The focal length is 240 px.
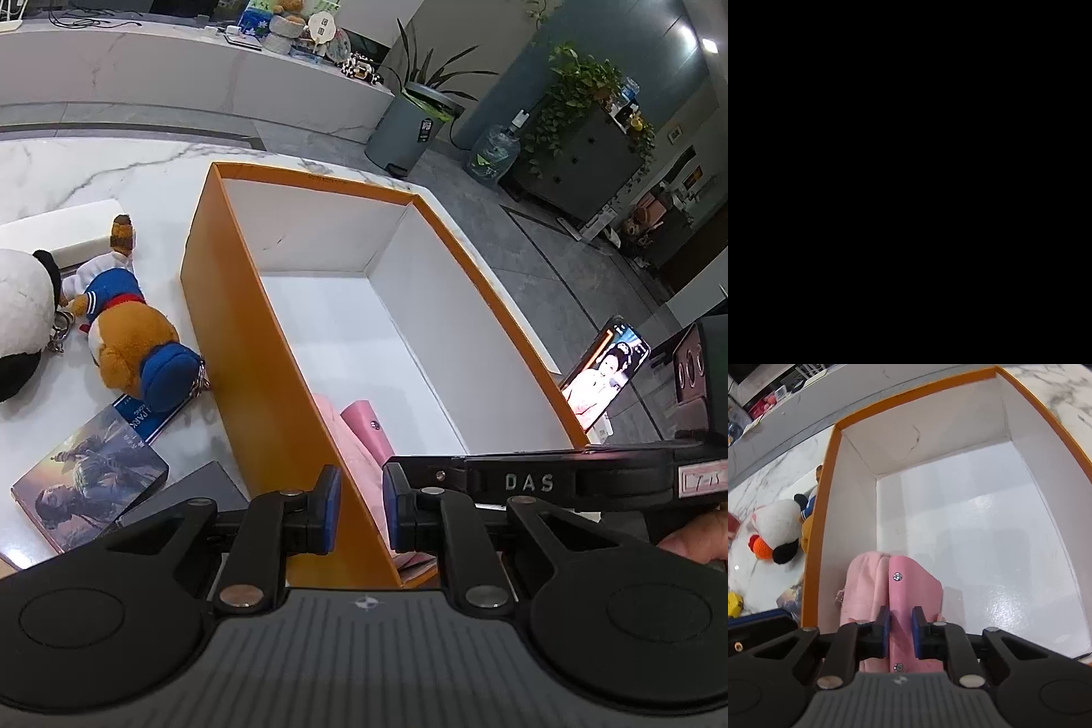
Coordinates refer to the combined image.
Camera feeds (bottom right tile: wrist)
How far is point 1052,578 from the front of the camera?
7.59 inches

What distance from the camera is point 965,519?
256mm

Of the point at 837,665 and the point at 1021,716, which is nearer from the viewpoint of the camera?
the point at 1021,716

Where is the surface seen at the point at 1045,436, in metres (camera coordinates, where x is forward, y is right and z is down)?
(0.170, 0.118, -0.096)

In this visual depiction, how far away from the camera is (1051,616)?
0.585 ft

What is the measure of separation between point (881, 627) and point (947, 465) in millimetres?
255

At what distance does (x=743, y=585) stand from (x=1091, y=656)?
1.694ft

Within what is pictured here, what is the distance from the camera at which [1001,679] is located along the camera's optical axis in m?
0.062

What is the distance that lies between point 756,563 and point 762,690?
1.344 feet

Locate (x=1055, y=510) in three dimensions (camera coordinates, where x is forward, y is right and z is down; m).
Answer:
(0.206, 0.145, -0.037)

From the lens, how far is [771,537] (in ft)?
0.957

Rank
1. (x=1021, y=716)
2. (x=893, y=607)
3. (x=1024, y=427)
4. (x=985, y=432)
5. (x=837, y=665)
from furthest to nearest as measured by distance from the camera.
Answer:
1. (x=985, y=432)
2. (x=1024, y=427)
3. (x=893, y=607)
4. (x=837, y=665)
5. (x=1021, y=716)

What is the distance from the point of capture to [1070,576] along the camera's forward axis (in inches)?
7.31

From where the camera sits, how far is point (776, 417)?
4.713 ft

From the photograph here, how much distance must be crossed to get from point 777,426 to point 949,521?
1.879 m

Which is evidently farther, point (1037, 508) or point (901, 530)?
point (901, 530)

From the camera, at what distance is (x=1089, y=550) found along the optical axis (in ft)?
0.487

